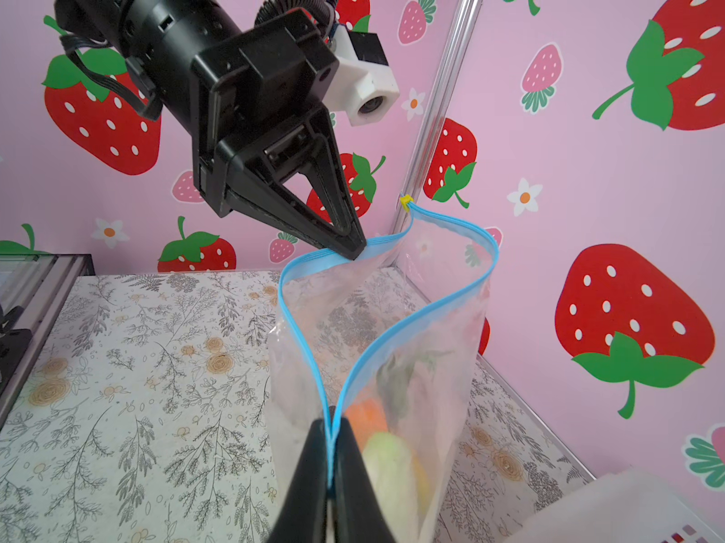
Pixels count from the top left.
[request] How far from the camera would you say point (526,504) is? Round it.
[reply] 42 cm
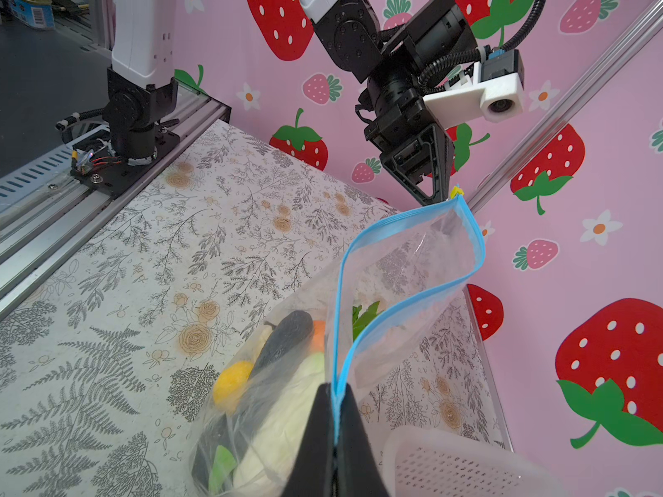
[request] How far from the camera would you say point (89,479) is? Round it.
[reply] 26 cm
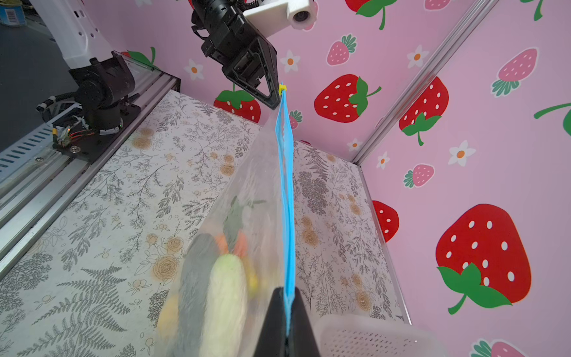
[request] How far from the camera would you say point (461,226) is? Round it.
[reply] 50 cm
